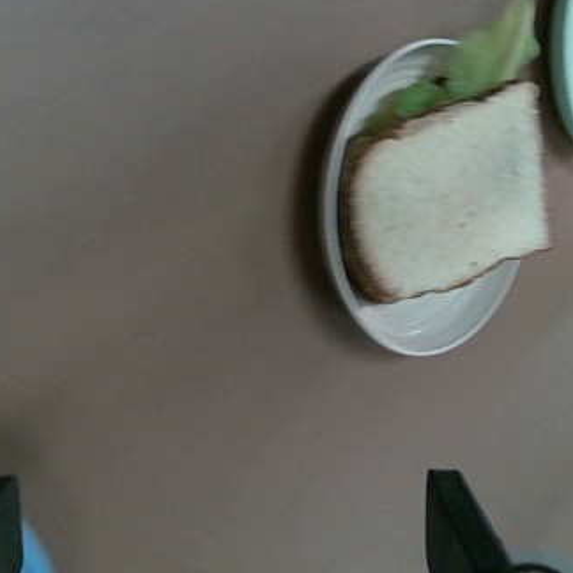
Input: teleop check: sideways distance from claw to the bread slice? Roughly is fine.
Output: Best guess: 4 inches to the right.
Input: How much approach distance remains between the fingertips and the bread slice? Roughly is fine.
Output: 9 inches in the pointing direction.
